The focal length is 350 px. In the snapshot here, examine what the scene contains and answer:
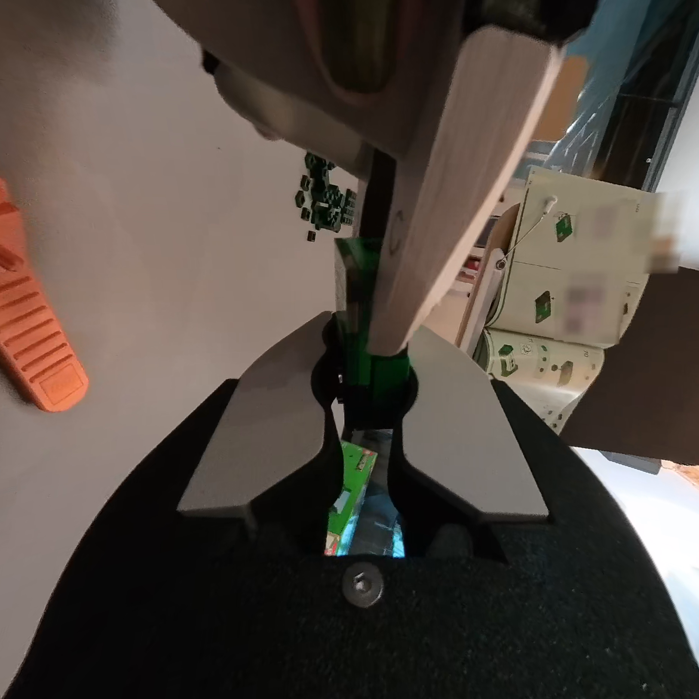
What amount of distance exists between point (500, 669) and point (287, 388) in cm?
6.7

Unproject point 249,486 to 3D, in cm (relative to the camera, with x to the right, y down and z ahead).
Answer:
(-1.9, 2.6, 6.8)

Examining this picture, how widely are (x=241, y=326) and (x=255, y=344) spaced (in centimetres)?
2.5

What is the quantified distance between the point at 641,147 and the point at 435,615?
15.366ft

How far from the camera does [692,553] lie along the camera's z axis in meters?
2.380

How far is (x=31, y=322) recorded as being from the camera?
10.1 cm

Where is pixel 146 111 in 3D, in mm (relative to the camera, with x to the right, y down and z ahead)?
(-68, -81, 120)

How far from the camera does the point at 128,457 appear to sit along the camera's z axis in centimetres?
15.9

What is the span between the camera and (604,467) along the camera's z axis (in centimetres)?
311.5

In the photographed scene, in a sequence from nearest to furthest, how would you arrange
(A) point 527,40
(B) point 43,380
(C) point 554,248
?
(A) point 527,40, (B) point 43,380, (C) point 554,248

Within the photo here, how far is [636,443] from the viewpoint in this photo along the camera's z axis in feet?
1.700

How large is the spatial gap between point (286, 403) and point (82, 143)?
9.8cm

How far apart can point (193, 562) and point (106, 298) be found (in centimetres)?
10.6

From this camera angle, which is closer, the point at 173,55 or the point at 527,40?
the point at 527,40

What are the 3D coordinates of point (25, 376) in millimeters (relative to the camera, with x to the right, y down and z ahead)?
(-92, 8, 103)

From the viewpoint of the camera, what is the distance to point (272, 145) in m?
0.193

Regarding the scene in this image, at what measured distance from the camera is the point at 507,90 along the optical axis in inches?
1.77

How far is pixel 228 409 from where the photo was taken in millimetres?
85

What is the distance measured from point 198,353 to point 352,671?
167 mm

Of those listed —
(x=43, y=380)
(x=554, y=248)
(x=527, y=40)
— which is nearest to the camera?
(x=527, y=40)

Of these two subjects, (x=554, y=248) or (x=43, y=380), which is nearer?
(x=43, y=380)

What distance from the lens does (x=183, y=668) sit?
43 millimetres
